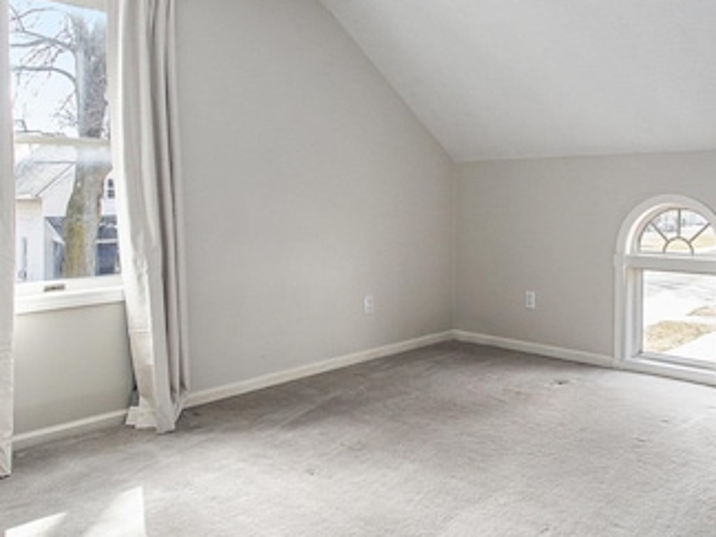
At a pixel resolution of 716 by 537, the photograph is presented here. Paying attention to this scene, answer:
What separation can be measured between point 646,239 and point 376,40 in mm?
2170

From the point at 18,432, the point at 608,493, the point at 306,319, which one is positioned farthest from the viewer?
the point at 306,319

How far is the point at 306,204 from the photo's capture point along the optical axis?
14.7 ft

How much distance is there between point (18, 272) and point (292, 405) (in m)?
1.47

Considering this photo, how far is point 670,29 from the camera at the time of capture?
3289 millimetres

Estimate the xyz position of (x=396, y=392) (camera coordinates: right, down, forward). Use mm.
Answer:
(238, 689, 4163)

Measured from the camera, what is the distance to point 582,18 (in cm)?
350

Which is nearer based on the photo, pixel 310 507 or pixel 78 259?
pixel 310 507

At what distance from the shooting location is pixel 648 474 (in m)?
2.87

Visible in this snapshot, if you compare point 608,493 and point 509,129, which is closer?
point 608,493

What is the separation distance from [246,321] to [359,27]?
196 cm

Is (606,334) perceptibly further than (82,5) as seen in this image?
Yes

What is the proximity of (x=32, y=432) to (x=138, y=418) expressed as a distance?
439 millimetres

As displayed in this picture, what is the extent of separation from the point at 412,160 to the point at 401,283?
2.91 ft

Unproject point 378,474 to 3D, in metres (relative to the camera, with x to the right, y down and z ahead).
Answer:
(0.10, 0.82, 3.03)

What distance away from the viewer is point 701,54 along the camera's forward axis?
10.9 feet

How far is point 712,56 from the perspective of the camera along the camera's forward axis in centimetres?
331

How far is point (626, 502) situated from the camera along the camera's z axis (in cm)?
263

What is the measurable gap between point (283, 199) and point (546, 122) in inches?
68.7

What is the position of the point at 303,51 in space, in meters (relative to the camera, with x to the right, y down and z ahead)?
(-0.32, -1.33, 4.36)

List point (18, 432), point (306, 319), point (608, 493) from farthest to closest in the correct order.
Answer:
1. point (306, 319)
2. point (18, 432)
3. point (608, 493)

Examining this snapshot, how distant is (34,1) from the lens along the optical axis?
3.50m

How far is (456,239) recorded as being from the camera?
545 centimetres
